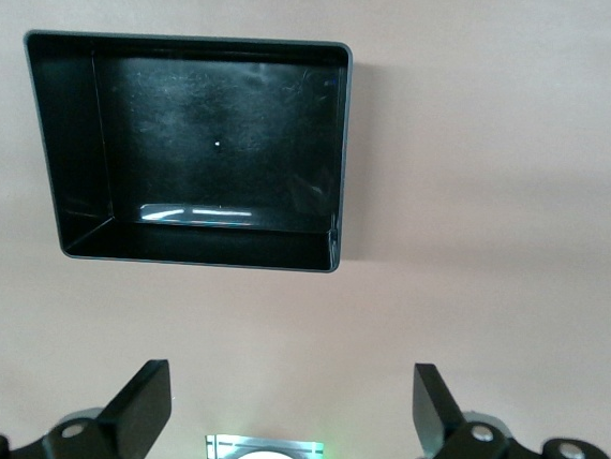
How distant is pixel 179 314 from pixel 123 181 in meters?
0.205

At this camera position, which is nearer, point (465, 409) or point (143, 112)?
point (143, 112)

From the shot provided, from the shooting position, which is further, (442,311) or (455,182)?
(442,311)

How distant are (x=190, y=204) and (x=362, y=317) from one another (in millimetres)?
285

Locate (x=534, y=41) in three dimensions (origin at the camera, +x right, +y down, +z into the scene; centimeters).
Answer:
(26.0, -21.4, 45.3)

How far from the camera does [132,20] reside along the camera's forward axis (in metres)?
0.487

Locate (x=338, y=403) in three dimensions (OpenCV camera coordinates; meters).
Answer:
(0.051, 0.271, 0.646)

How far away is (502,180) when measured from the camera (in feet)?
1.669

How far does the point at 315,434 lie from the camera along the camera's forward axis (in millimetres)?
670

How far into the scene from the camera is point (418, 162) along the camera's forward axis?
0.511 m

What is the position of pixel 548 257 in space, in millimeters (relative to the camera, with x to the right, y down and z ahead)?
(323, 38, 537)

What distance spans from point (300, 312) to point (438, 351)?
0.210 metres

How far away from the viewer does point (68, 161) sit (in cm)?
47.9

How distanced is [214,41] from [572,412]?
711 mm

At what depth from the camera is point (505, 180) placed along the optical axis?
0.508 metres

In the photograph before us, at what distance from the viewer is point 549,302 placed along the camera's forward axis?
558 millimetres

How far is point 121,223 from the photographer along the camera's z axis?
22.53 inches

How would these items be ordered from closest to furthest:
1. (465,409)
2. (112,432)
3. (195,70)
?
(112,432) < (195,70) < (465,409)

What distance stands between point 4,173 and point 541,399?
82.9 cm

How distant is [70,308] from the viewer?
628mm

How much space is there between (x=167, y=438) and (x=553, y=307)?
0.635 meters

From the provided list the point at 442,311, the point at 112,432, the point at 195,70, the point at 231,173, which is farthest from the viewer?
the point at 442,311

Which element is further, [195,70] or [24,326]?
[24,326]
